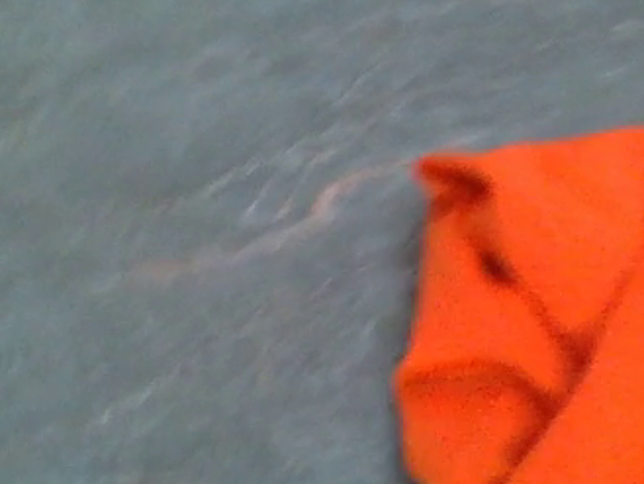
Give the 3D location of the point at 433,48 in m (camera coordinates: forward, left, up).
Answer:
(0.403, -0.058, 0.099)

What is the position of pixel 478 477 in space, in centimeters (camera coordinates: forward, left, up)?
(23.5, -5.0, -7.4)

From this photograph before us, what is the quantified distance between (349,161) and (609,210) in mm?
120

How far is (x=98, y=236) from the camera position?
0.312 m

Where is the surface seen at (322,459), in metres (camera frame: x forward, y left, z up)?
(0.260, 0.000, -0.075)

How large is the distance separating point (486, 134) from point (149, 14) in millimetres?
175

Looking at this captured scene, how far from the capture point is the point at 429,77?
1.275 ft

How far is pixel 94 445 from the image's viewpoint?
0.258m

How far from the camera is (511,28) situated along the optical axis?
41.9cm

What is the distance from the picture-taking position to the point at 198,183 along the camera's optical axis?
333 millimetres

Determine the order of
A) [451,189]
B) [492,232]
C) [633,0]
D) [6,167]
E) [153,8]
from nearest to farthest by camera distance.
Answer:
1. [492,232]
2. [451,189]
3. [6,167]
4. [153,8]
5. [633,0]

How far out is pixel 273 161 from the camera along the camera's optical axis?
0.344m

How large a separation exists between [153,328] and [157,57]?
149mm

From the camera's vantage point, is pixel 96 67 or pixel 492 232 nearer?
pixel 492 232

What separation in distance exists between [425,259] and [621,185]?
0.082 meters

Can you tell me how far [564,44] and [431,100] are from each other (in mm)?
95

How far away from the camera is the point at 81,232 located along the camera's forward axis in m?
0.313

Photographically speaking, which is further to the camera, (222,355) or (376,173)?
(376,173)

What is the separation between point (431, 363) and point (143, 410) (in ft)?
0.329

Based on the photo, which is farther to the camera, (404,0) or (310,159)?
(404,0)

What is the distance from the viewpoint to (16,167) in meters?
0.331

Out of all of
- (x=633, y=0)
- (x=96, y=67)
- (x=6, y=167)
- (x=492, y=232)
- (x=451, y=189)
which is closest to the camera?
(x=492, y=232)

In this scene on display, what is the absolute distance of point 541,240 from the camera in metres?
0.262
